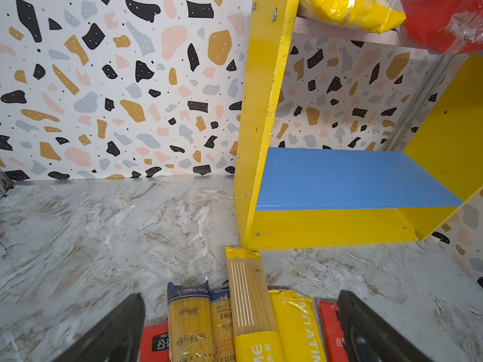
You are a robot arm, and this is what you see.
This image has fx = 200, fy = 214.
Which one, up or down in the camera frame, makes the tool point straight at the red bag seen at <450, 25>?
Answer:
up
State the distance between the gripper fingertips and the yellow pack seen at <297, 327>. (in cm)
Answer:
32.7 centimetres
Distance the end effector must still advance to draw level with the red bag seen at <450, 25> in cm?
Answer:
17.5 centimetres
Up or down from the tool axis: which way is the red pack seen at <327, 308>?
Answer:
down
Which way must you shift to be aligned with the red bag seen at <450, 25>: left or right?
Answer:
right
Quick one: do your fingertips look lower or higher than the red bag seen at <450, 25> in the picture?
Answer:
lower
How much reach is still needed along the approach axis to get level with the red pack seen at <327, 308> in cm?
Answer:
18.9 centimetres
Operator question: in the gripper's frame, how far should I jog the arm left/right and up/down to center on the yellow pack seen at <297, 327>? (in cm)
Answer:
right: 9.9 centimetres; down: 27.0 centimetres
